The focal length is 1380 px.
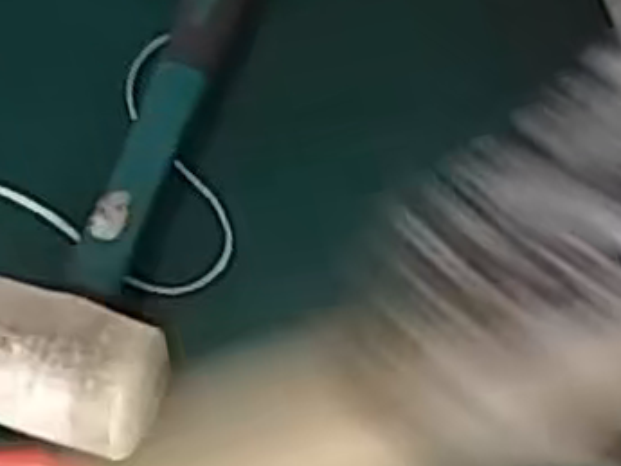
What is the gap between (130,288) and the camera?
499 millimetres

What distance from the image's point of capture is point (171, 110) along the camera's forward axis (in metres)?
0.51

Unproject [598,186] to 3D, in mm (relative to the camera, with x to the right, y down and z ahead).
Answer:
(64, -10, 308)

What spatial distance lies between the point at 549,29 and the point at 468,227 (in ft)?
1.10

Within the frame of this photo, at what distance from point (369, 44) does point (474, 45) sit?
4.7 centimetres

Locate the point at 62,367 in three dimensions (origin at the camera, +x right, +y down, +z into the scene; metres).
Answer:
(-0.080, 0.044, 0.440)

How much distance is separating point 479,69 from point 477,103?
15 millimetres

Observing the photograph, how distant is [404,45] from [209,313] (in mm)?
178

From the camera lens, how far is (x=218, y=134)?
0.54 m

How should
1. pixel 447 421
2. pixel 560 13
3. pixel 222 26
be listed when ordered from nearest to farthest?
pixel 447 421 → pixel 222 26 → pixel 560 13

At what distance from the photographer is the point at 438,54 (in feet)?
2.05

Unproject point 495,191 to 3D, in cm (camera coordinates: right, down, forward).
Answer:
(4.2, -0.9, 31.2)

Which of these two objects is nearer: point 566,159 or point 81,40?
point 566,159

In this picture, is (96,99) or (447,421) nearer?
(447,421)

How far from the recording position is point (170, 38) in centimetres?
53.9

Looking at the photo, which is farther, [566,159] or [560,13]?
[560,13]

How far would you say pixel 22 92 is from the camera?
55.2cm

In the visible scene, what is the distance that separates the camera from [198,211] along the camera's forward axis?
517 millimetres

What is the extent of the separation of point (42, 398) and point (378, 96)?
0.25 metres

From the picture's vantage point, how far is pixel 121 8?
55.5 centimetres

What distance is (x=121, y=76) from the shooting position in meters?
0.55

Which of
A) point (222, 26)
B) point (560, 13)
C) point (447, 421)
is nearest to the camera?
point (447, 421)

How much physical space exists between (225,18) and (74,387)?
167 millimetres
